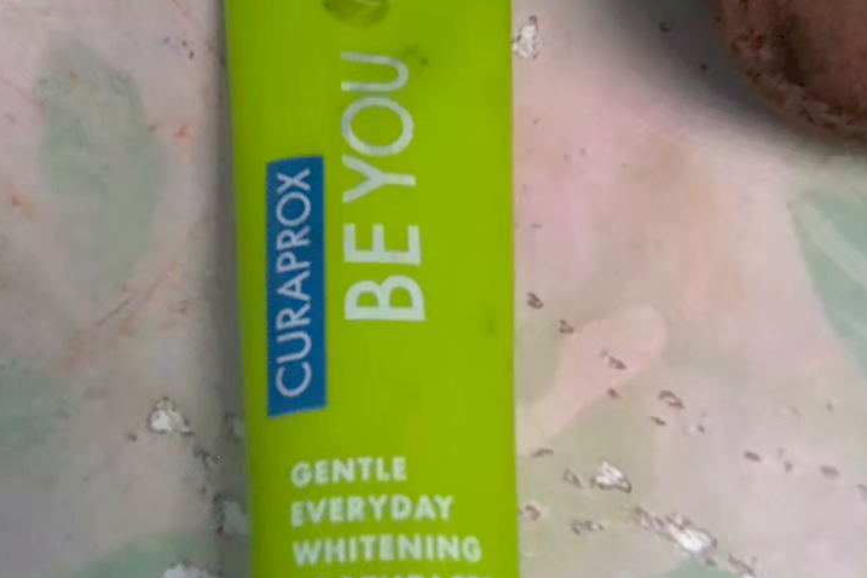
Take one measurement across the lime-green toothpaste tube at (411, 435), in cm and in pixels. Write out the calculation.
True size ≈ 3.1 cm
Endpoints: (248, 441), (511, 432)
Apparent size = sqrt((511 - 248)^2 + (441 - 432)^2) = 263 px
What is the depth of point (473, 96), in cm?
10.5
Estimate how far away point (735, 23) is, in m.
0.113
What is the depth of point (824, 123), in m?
0.120
